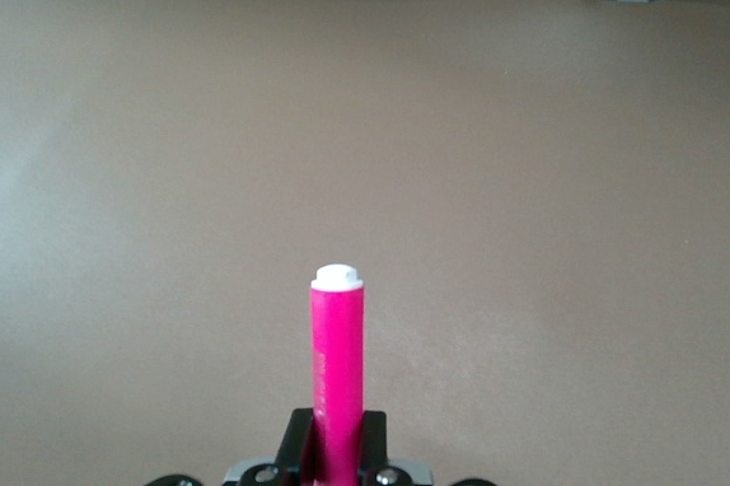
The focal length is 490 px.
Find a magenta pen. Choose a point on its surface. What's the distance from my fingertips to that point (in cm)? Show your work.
Where the fingertips would meet: pixel (342, 443), depth ≈ 16.4 cm
Magenta pen: pixel (338, 389), depth ≈ 13.9 cm
Forward = object depth − fingertip depth = 13.9 − 16.4 = -2.5 cm
Right of the fingertips ≈ 0.1 cm
Down from the fingertips ≈ -2.4 cm
Total distance = √(forward² + right² + down²) = √((-2.5)² + 0.1² + (-2.4)²) = 3.5 cm
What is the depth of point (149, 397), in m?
0.315
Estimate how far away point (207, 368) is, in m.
0.315
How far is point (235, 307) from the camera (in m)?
0.330
